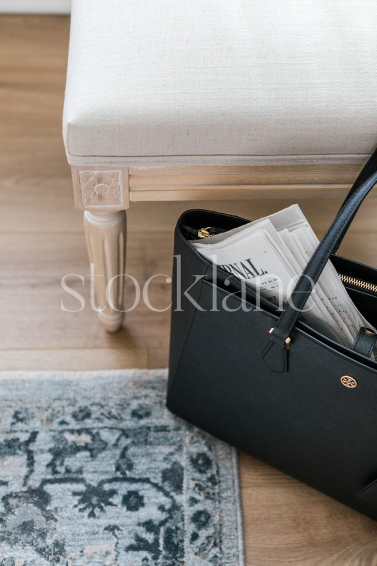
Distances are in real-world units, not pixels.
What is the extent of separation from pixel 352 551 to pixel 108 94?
23.7 inches

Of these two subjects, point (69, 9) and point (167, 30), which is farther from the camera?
point (69, 9)

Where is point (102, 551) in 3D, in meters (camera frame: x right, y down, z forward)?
(-0.10, 0.32, 0.66)

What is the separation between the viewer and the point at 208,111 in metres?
0.55

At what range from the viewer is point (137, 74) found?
0.56 meters

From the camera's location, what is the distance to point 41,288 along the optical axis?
0.88 m

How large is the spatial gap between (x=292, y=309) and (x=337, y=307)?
2.9 inches

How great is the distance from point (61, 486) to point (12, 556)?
0.09 metres

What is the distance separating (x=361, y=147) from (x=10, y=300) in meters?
0.57

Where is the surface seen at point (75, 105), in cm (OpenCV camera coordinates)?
(-11, -18, 55)

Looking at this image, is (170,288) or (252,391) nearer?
(252,391)

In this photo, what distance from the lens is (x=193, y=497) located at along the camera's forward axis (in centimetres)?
70

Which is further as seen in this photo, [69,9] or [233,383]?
[69,9]

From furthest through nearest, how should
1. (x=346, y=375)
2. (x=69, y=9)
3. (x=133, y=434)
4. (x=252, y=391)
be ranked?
(x=69, y=9) → (x=133, y=434) → (x=252, y=391) → (x=346, y=375)

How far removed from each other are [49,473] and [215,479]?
0.21m

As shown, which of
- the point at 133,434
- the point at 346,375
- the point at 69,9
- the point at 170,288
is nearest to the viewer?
the point at 346,375

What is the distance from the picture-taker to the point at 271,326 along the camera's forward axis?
536 mm

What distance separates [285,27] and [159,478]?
566mm

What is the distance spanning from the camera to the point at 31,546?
0.66 meters

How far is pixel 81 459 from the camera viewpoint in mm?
724

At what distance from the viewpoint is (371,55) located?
1.97 feet

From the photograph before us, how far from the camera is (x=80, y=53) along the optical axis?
1.93 feet

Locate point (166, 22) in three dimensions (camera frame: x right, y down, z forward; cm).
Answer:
(-2, -28, 59)
